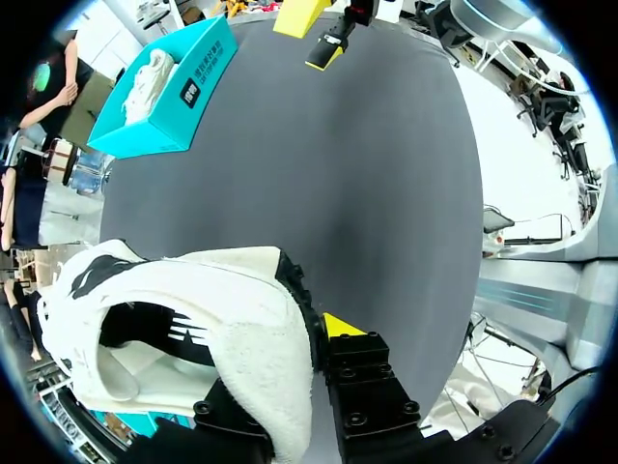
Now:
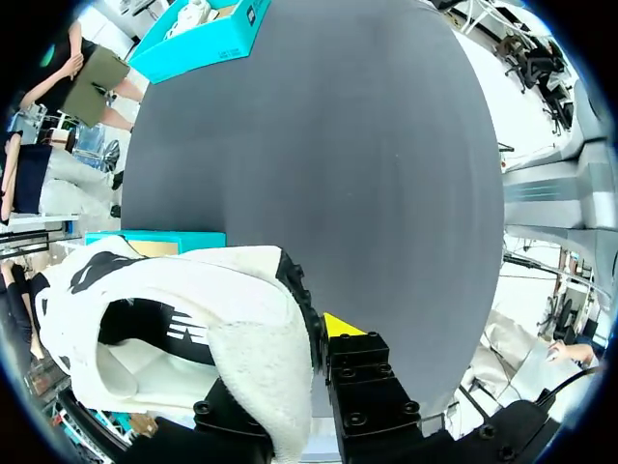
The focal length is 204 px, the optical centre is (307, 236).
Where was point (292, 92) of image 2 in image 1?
[219, 215]
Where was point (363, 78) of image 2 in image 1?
[303, 194]
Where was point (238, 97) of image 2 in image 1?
[175, 210]
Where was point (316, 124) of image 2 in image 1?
hidden
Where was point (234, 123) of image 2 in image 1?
[170, 242]
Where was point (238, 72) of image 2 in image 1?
[178, 174]
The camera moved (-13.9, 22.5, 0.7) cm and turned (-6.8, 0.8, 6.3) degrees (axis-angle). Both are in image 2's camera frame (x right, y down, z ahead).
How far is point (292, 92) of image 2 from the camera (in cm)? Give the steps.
In image 1: (219, 215)
Lens distortion: too large to triangulate
Estimated depth ≈ 33.1 cm
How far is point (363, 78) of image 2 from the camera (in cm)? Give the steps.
In image 1: (303, 194)
Lens distortion: too large to triangulate
Estimated depth ≈ 32.5 cm
